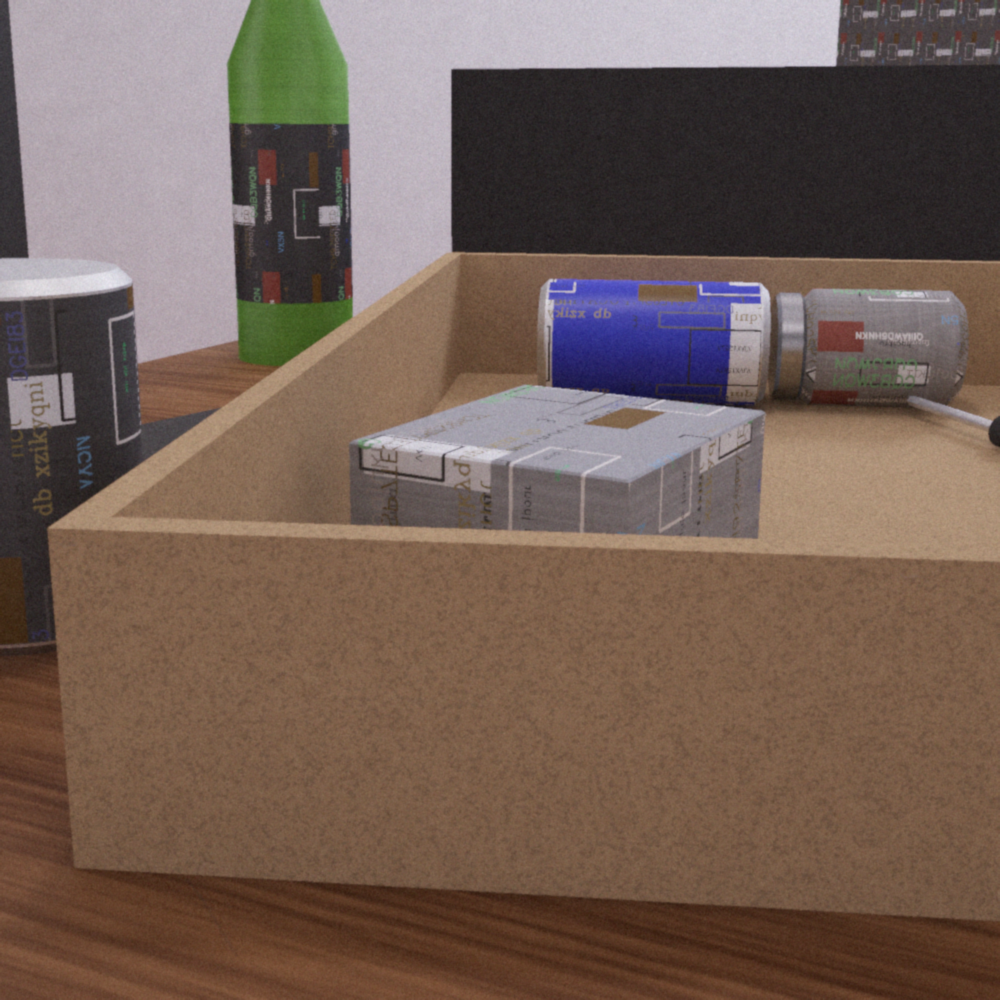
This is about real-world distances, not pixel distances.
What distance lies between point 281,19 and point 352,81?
292.9 centimetres

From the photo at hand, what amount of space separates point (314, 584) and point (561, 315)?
0.487 metres

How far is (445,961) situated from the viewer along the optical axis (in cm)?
26.8

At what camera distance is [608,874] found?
288 millimetres

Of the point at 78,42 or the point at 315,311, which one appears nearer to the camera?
the point at 315,311

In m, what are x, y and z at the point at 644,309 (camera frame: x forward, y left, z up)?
(0.743, -0.076, 0.100)

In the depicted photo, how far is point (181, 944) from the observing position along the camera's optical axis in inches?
10.74

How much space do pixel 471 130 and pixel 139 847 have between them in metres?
1.076

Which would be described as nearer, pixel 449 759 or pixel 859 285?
pixel 449 759

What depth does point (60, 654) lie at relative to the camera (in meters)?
0.287

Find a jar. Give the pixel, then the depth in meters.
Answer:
(867, 347), 0.737 meters

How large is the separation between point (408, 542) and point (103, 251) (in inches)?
144.54

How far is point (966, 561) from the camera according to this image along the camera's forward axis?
0.264m

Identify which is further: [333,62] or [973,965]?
[333,62]

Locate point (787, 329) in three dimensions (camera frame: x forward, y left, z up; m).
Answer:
(0.744, -0.152, 0.090)

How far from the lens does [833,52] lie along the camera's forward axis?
3.734 meters

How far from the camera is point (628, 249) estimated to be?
1.255 metres

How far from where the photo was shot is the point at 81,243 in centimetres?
372.4
